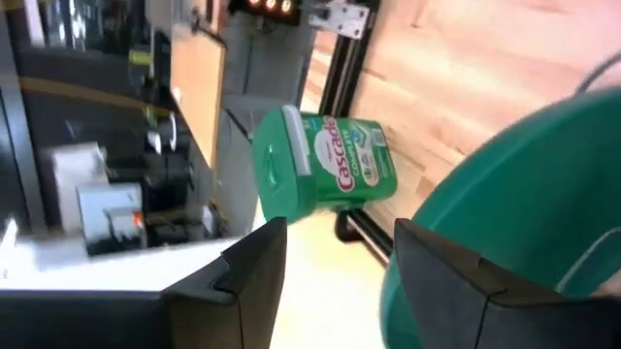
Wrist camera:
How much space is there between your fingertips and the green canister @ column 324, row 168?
Distance is 33.3cm.

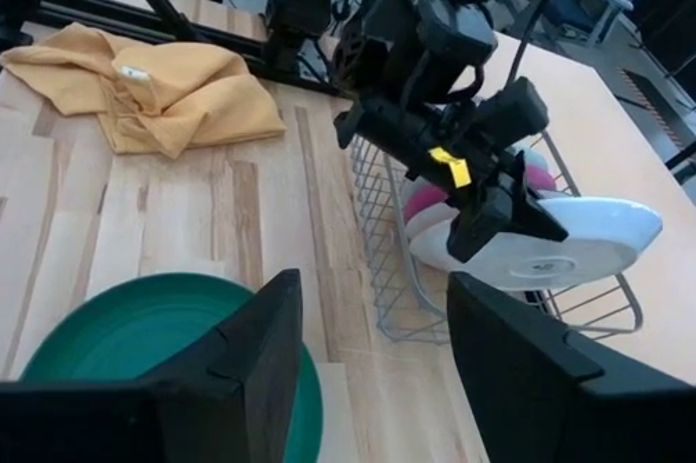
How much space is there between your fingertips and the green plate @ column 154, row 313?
Distance is 38.7cm.

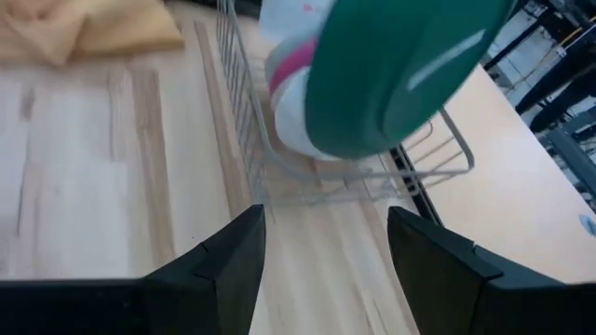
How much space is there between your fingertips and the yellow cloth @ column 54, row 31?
Distance is 43.4cm.

